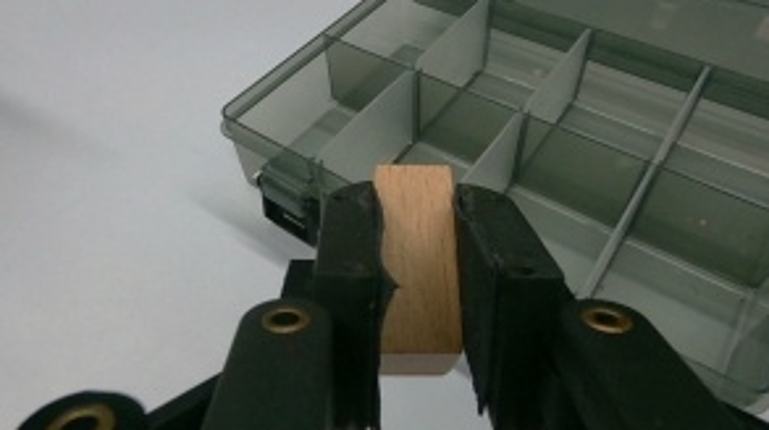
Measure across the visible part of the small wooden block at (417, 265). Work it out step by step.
Physical size: about 3.6 cm
Endpoints: (413, 167), (422, 374)
Size in pixels = sqrt((422 - 413)^2 + (374 - 167)^2) = 207 px
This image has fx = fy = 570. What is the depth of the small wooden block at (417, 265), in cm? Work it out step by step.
Distance = focal length * physical size / size in pixels = 570 * 3.6 / 207 = 9.9 cm
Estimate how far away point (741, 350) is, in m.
0.18
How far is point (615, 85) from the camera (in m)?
0.26
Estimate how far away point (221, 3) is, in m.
0.35
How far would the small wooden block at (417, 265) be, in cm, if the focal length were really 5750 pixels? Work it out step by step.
Distance = focal length * physical size / size in pixels = 5750 * 3.6 / 207 = 100.0 cm
